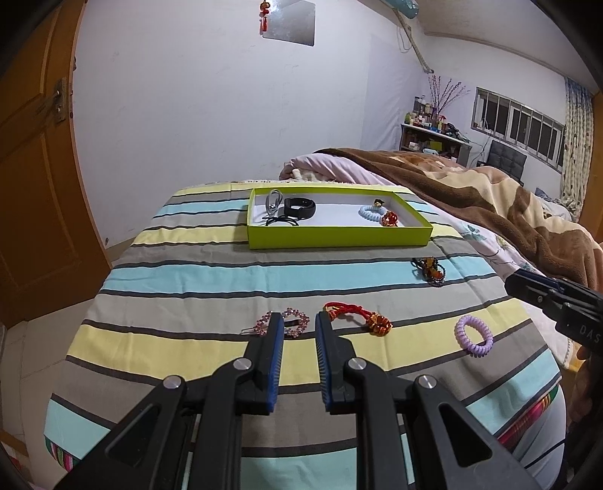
- distance camera the green tray at (339, 238)
In cm, please.
- I'd say 30.2 centimeters.
- Compute the depth of the point at (447, 166) in camera coordinates. In cm, please.
- It's roughly 120.6 centimeters from the lens.
- Figure out the depth difference between the point at (489, 261) and the closer point at (452, 375)
In cm, please.
- My estimate is 28.8 centimeters.
- Figure out the depth difference between the point at (429, 148) and the closer point at (331, 442)
In cm, please.
- Roughly 191.8 centimeters.
- Relative to the camera, is the point at (124, 326) farther off than the point at (334, 261)? Answer yes or no.
- no
- Estimate, in the real 3D scene, the distance from the green tray at (339, 238) to the point at (334, 261). In cm, please.
- Just about 3.4 centimeters.
